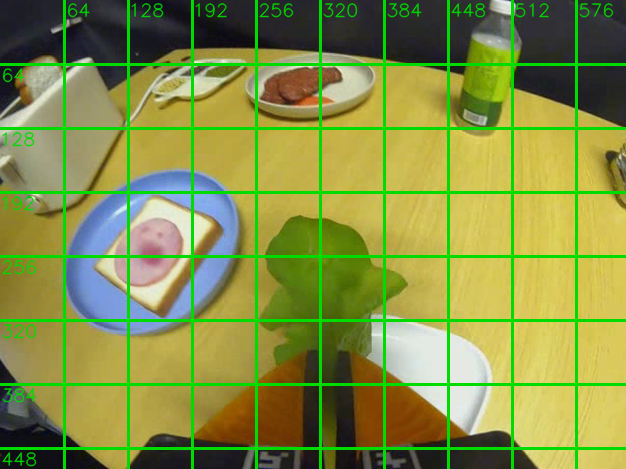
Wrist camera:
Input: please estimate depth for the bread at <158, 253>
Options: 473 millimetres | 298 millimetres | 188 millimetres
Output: 298 millimetres
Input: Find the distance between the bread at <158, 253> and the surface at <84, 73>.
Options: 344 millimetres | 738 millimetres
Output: 344 millimetres
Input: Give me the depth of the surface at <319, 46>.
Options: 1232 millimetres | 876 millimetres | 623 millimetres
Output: 623 millimetres
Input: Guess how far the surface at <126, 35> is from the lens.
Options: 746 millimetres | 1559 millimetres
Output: 746 millimetres
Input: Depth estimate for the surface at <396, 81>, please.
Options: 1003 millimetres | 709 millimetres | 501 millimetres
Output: 501 millimetres
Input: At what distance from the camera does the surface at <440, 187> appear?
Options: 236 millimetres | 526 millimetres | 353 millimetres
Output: 353 millimetres
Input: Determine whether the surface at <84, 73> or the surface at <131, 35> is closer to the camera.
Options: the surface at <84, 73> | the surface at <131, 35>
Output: the surface at <84, 73>
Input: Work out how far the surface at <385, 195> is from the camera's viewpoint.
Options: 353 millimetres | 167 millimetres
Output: 353 millimetres
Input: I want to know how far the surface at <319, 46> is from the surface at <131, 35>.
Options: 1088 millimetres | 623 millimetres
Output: 623 millimetres
